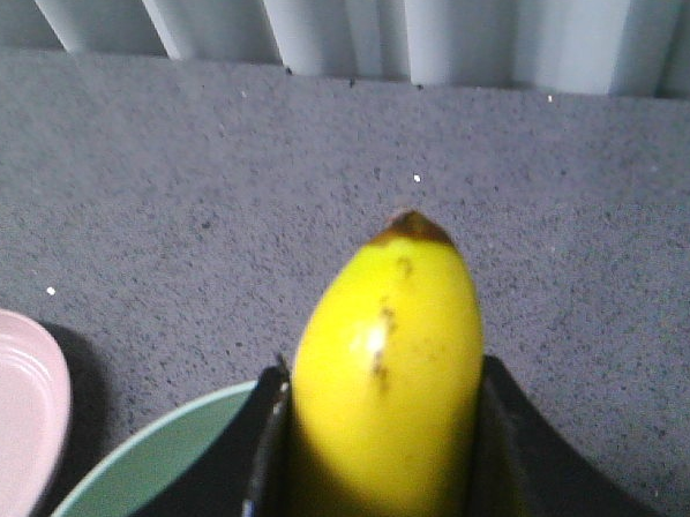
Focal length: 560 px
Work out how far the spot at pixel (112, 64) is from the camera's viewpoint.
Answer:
about 60.2 cm
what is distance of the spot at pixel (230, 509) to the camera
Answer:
about 6.9 cm
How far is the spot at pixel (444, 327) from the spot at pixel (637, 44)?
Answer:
about 41.3 cm
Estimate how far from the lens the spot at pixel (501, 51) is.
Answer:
about 47.3 cm
